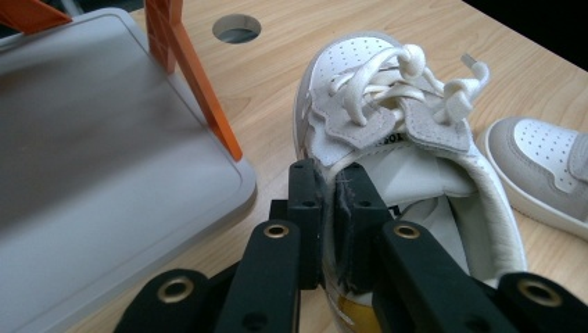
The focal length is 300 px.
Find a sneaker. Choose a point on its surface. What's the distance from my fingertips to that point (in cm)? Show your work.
Where the fingertips would meet: at (321, 183), depth ≈ 11.2 cm
Sneaker: at (535, 151), depth ≈ 19.6 cm
Forward = object depth − fingertip depth = 19.6 − 11.2 = 8.4 cm
Right of the fingertips ≈ 15.0 cm
Down from the fingertips ≈ -1.6 cm
Total distance = √(forward² + right² + down²) = √(8.4² + 15.0² + (-1.6)²) = 17.3 cm
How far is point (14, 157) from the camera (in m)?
0.21
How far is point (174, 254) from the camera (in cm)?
18.3
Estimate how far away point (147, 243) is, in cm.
18.1
